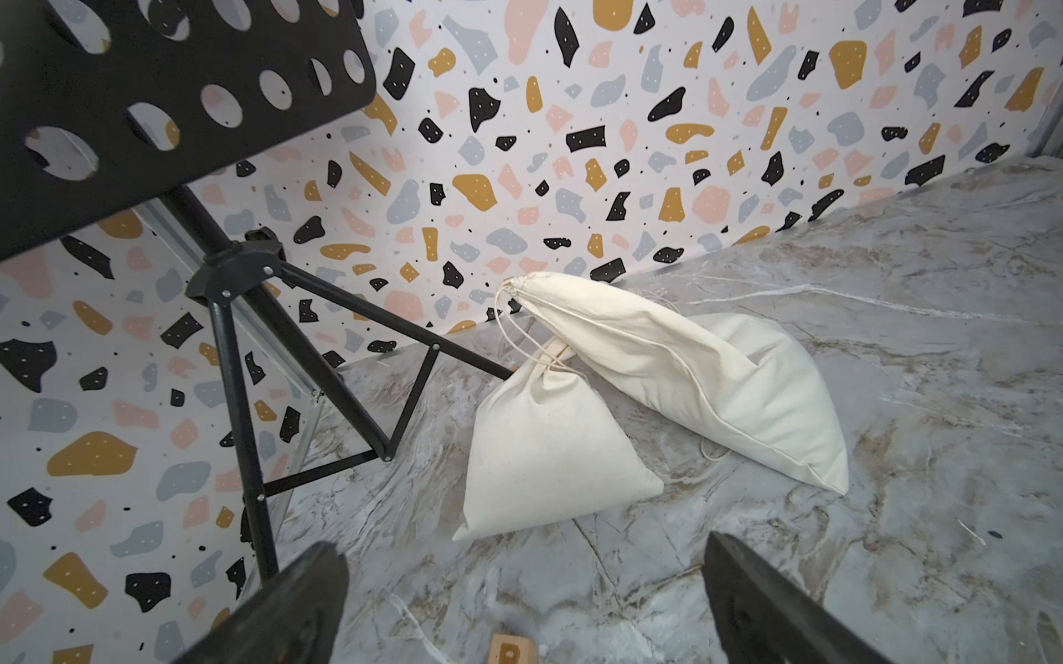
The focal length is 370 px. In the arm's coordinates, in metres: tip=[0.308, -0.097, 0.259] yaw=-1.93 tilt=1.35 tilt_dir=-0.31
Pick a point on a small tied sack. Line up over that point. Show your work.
Small tied sack: pixel (552, 449)
Going straight down, the gripper lands: below the image
Offset right in the image ≈ -0.011 m
Offset up in the image ≈ 0.136 m
Image right, in the arm's axes = (cos(yaw), sin(yaw)) = (cos(-1.93), sin(-1.93)) = (-0.352, -0.936)
Image up, in the arm's axes = (-sin(yaw), cos(yaw)) = (0.936, -0.352)
Move = offset right × image right + offset up × image up = -0.011 × (-0.352, -0.936) + 0.136 × (0.936, -0.352) = (0.131, -0.038) m
Goal = tip + move = (0.308, -0.097) + (0.131, -0.038) = (0.439, -0.135) m
Distance to move = √(0.131² + (-0.038)²) = 0.136 m
Lined up already (within 0.02 m)? 0.136 ≥ 0.02, so no
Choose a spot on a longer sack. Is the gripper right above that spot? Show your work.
Longer sack: pixel (718, 391)
Going straight down, the gripper lands: below the image
Offset right in the image ≈ 0.120 m
Offset up in the image ≈ 0.154 m
Image right, in the arm's axes = (cos(yaw), sin(yaw)) = (cos(-1.93), sin(-1.93)) = (-0.352, -0.936)
Image up, in the arm's axes = (-sin(yaw), cos(yaw)) = (0.936, -0.352)
Move = offset right × image right + offset up × image up = 0.120 × (-0.352, -0.936) + 0.154 × (0.936, -0.352) = (0.102, -0.167) m
Goal = tip + move = (0.308, -0.097) + (0.102, -0.167) = (0.410, -0.264) m
Distance to move = √(0.102² + (-0.167)²) = 0.196 m
Lined up (within 0.02 m)? 0.196 ≥ 0.02, so no
